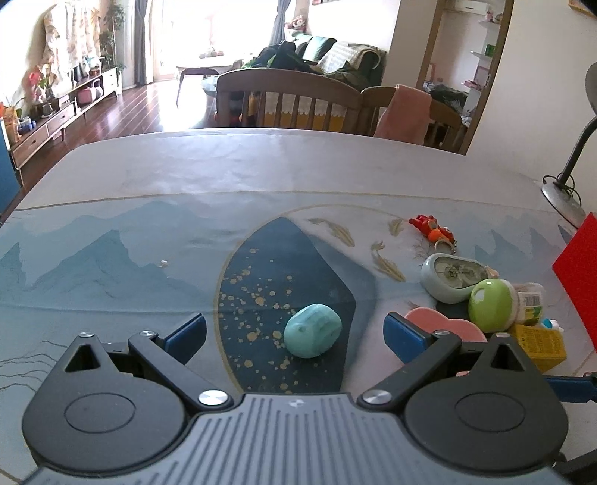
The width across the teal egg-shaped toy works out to 0.038 metres.
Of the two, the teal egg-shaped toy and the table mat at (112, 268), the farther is the table mat.
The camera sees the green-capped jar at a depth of 0.173 metres.
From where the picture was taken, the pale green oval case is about 0.213 metres away.
